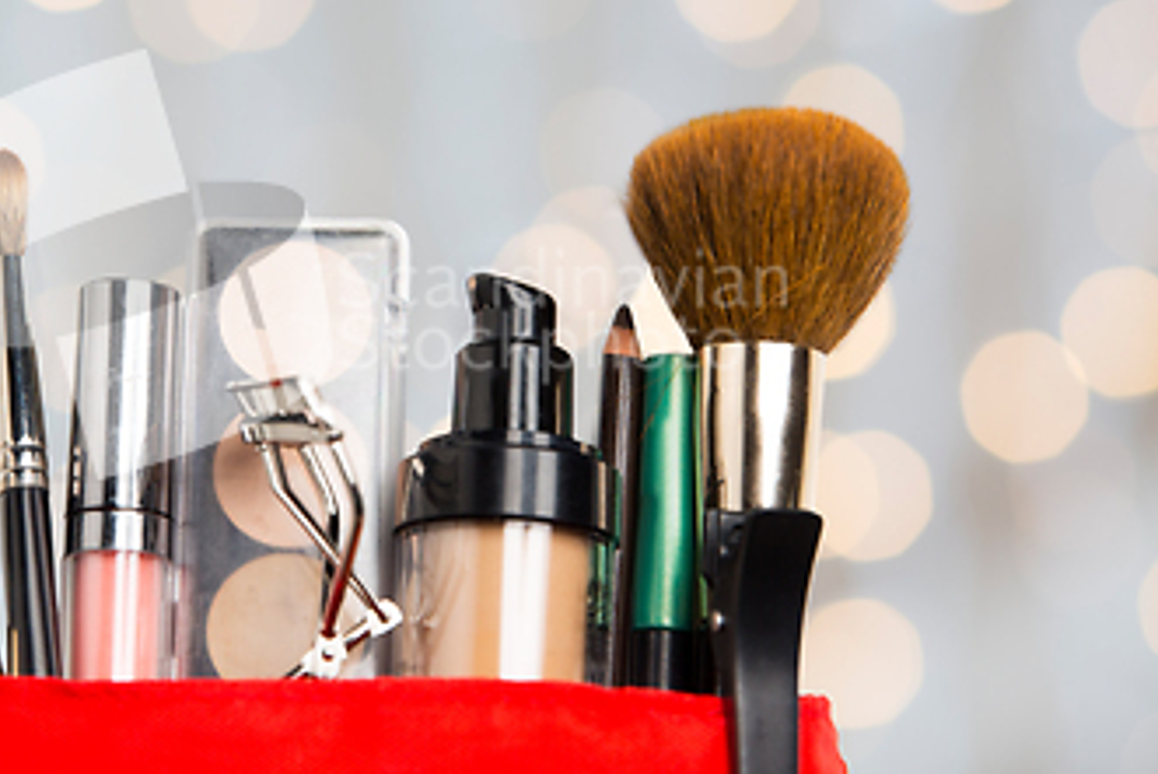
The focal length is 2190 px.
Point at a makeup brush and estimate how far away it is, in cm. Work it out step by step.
Pixel: (19, 432)
Endpoints: (5, 152), (40, 670)
Span in the image = √((40 - 5)² + (670 - 152)²) = 519 px
Real span ≈ 8.4 cm
Depth = focal length × real span / span in the image = 2190 × 8.4 / 519 = 35.4 cm
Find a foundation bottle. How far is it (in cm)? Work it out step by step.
Pixel: (505, 513)
Endpoints: (502, 677), (512, 281)
Span in the image = √((512 - 502)² + (677 - 281)²) = 396 px
Real span ≈ 6.0 cm
Depth = focal length × real span / span in the image = 2190 × 6.0 / 396 = 33.2 cm
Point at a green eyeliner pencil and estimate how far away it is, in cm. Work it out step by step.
Pixel: (666, 534)
Endpoints: (662, 688), (673, 355)
Span in the image = √((673 - 662)² + (688 - 355)²) = 333 px
Real span ≈ 5.2 cm
Depth = focal length × real span / span in the image = 2190 × 5.2 / 333 = 34.2 cm
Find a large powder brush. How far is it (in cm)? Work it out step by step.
Pixel: (767, 274)
Endpoints: (753, 506), (774, 110)
Span in the image = √((774 - 753)² + (506 - 110)²) = 397 px
Real span ≈ 6.5 cm
Depth = focal length × real span / span in the image = 2190 × 6.5 / 397 = 35.9 cm
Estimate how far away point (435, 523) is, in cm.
33.8
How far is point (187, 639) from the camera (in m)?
0.367
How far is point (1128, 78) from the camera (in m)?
0.481
